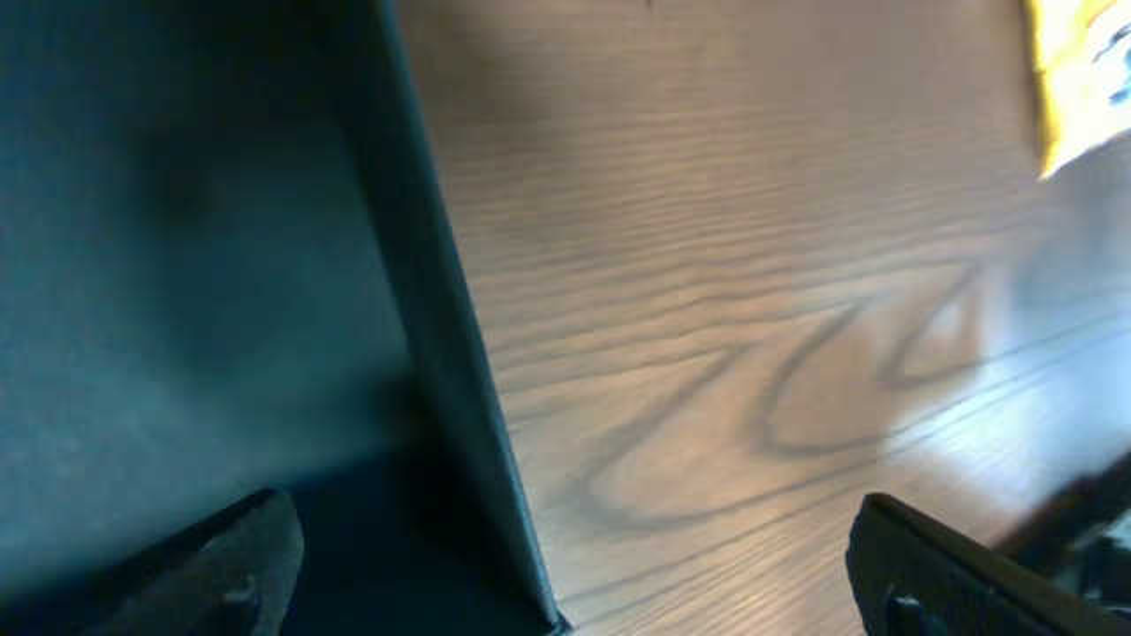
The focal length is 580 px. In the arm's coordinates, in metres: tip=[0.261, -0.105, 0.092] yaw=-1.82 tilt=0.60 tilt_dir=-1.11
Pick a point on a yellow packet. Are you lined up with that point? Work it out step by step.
Yellow packet: pixel (1098, 103)
Going straight down, the gripper lands at: (418, 397)
Gap right in the image ≈ 0.384 m
Gap up in the image ≈ 0.142 m
Image right, in the arm's axes = (cos(yaw), sin(yaw)) = (cos(-1.82), sin(-1.82)) = (-0.247, -0.969)
Image up, in the arm's axes = (-sin(yaw), cos(yaw)) = (0.969, -0.247)
Move = gap right · image right + gap up · image up = 0.384 · (-0.247, -0.969) + 0.142 · (0.969, -0.247) = (0.043, -0.407) m
New position = tip + move = (0.261, -0.105) + (0.043, -0.407) = (0.304, -0.512) m
Distance to move = √(0.043² + (-0.407)²) = 0.409 m
Lined up (within 0.02 m)? 0.409 ≥ 0.02, so no
